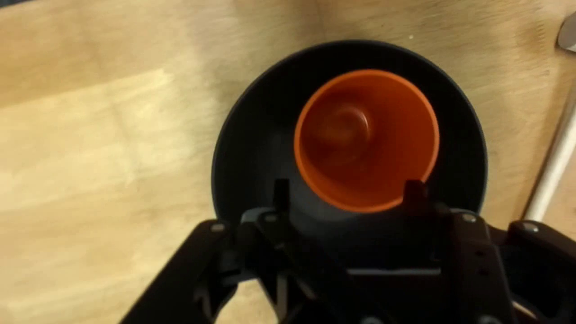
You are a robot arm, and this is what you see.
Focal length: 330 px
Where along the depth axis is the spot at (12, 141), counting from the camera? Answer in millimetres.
It's about 266 millimeters away.
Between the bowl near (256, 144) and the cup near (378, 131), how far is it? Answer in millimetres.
Just about 91 millimeters.
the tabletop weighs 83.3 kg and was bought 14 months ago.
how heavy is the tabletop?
the tabletop weighs 83.3 kg.
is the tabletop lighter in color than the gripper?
yes, the tabletop is much lighter than the gripper.
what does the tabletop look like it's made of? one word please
wood
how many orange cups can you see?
there's one orange cup.
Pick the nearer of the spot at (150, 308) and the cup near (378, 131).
The spot at (150, 308) sits closer.
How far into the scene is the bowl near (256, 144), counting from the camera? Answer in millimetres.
It's about 250 millimeters away.
